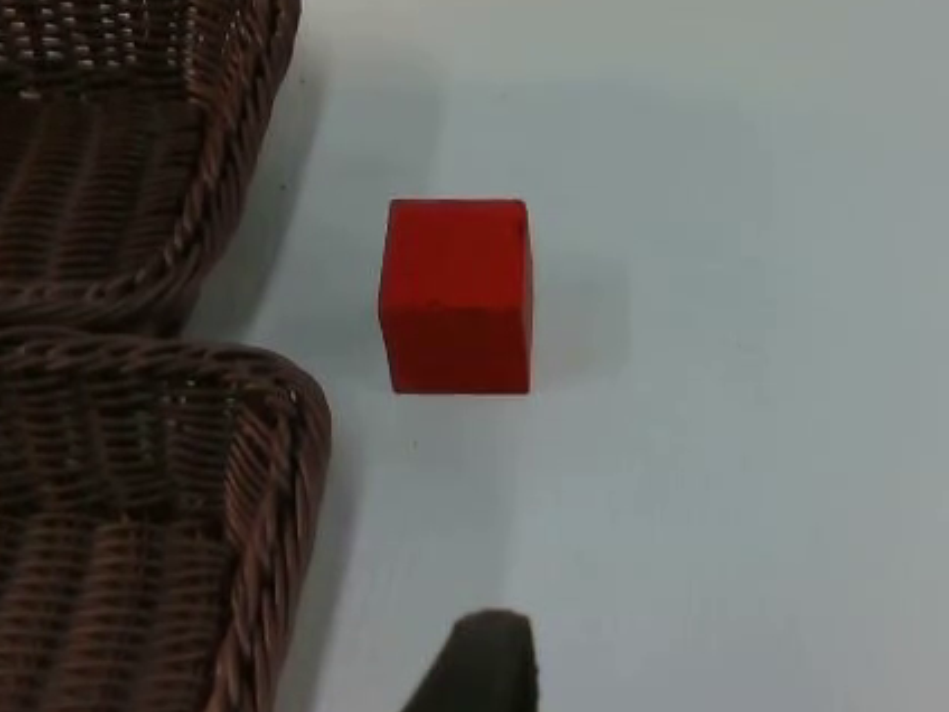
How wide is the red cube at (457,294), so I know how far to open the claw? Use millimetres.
50
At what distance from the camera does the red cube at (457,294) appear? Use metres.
0.447
